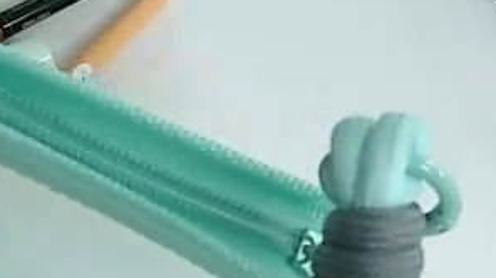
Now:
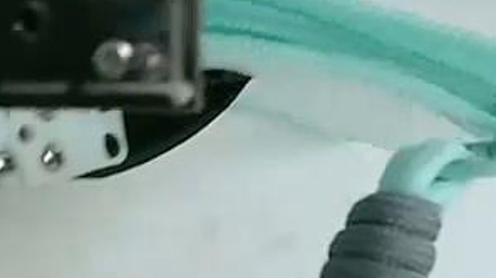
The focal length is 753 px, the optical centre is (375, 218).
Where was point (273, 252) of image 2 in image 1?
out of view
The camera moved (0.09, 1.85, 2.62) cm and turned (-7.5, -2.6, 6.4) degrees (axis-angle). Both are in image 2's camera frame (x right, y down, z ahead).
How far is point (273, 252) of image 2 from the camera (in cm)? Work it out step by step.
In image 1: out of view, so can't triangulate
Estimated depth ≈ 34.2 cm
